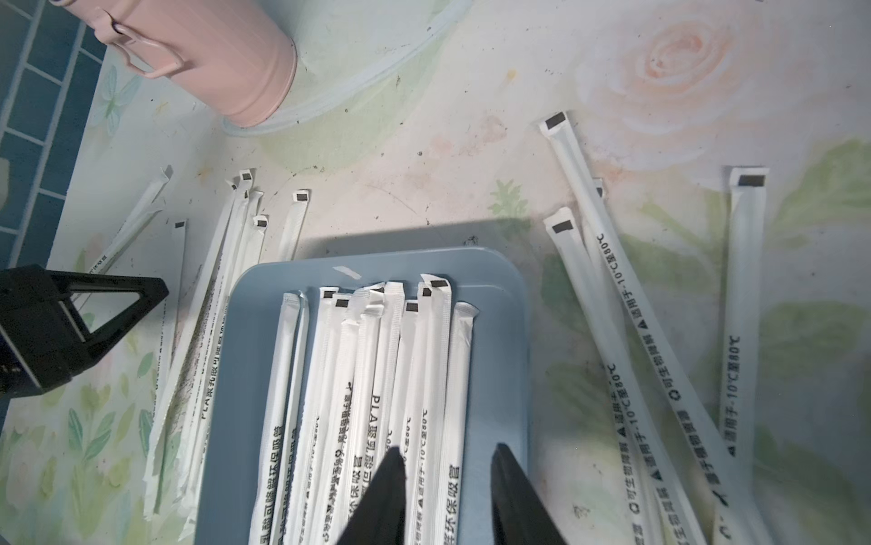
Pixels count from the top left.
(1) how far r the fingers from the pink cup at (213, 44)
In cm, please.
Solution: 29.9 cm in a straight line.
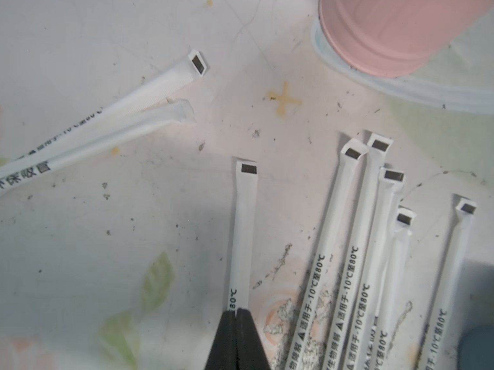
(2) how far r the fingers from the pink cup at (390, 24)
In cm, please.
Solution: 16.1 cm in a straight line.
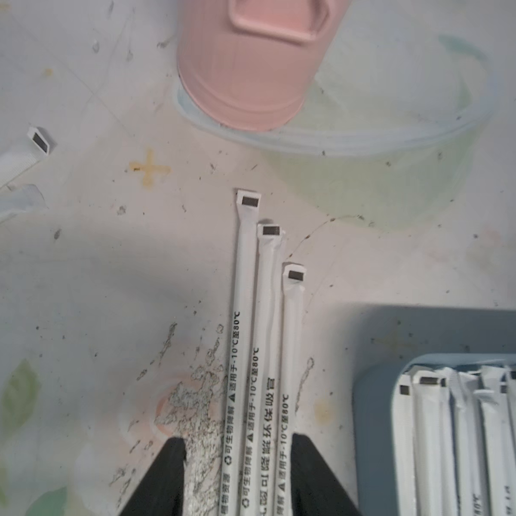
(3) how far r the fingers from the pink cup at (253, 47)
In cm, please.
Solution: 15.9 cm in a straight line.
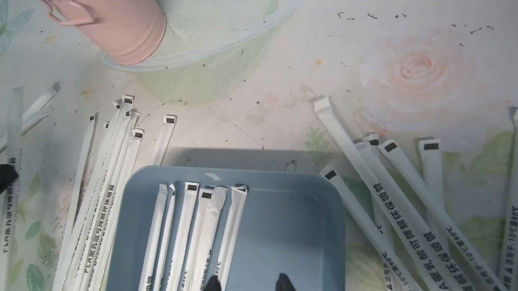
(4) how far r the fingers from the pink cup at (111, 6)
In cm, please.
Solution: 26.9 cm in a straight line.
